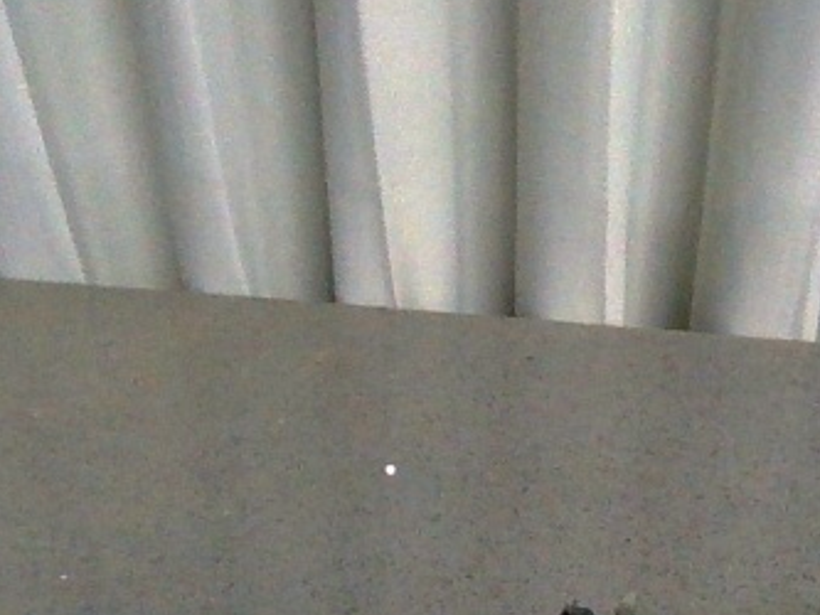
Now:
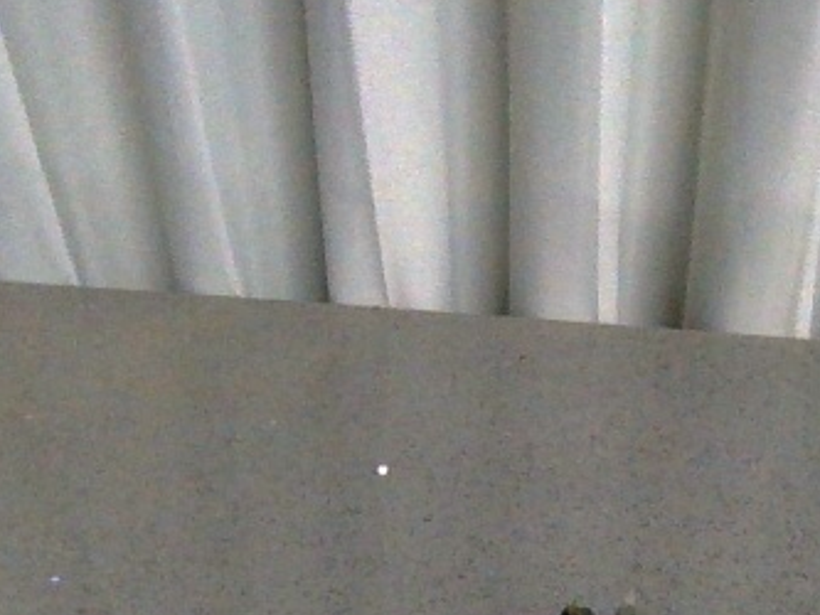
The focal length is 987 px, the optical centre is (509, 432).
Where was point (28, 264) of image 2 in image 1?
[35, 261]
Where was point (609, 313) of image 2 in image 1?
[616, 315]
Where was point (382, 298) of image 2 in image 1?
[389, 298]
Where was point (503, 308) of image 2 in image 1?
[510, 309]
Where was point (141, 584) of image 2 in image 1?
[149, 581]
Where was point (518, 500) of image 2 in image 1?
[525, 500]
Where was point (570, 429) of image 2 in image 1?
[577, 429]
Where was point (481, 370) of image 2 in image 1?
[488, 370]
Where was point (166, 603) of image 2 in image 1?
[174, 601]
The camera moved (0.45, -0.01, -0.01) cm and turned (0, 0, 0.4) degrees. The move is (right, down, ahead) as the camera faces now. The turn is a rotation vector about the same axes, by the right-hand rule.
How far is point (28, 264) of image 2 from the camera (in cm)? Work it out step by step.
Match in image 1: (35, 261)
Lens distortion: small
With the camera's turn undone = (35, 261) rotated by (0, 0, -0.4) degrees = (34, 264)
Parallax in x = 34 - 28 = 6 px, too small to triangulate
Depth ≈ 73.0 cm
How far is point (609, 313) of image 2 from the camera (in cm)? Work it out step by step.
Match in image 1: (616, 315)
Lens distortion: small
With the camera's turn undone = (616, 315) rotated by (0, 0, -0.4) degrees = (615, 314)
Parallax in x = 615 - 609 = 6 px, too small to triangulate
Depth ≈ 72.5 cm
